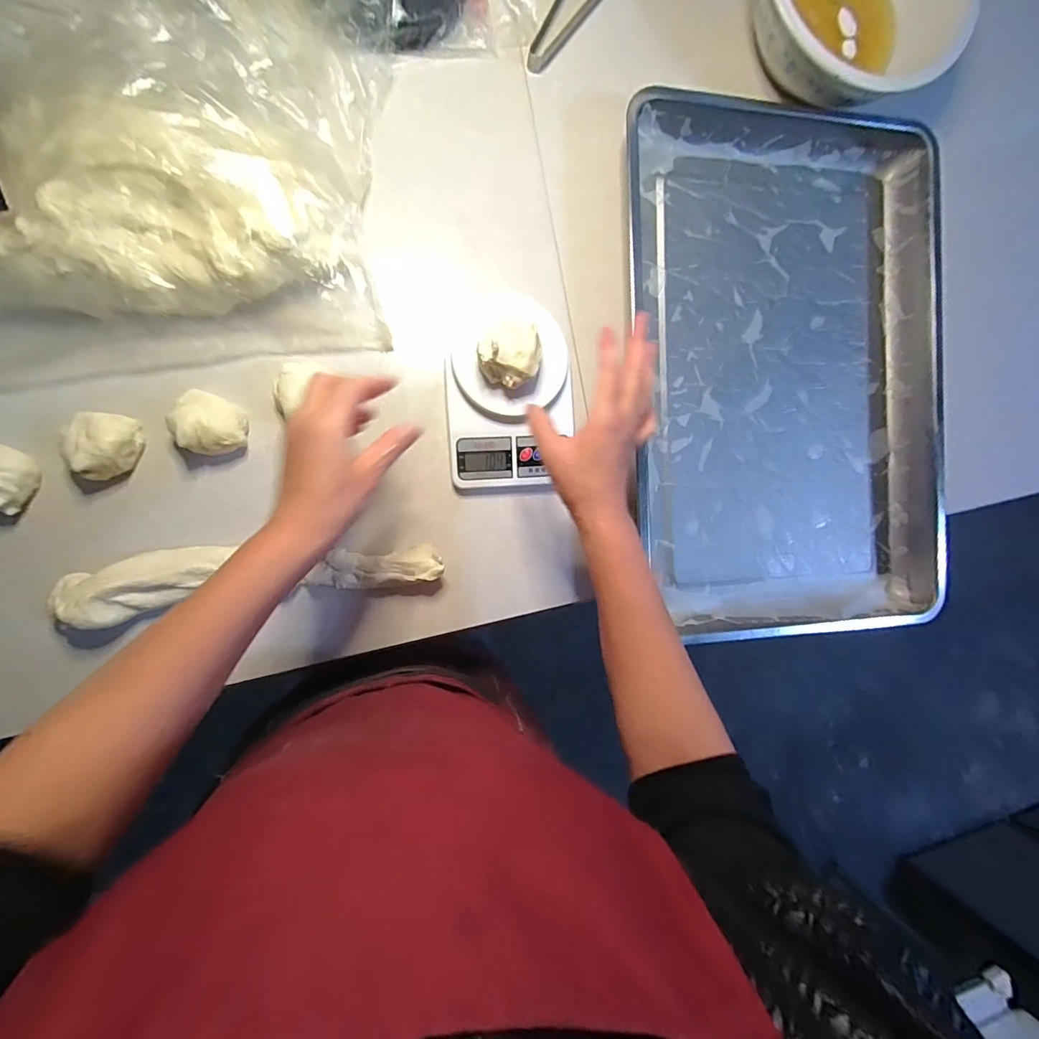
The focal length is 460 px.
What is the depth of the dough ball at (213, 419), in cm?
44.6
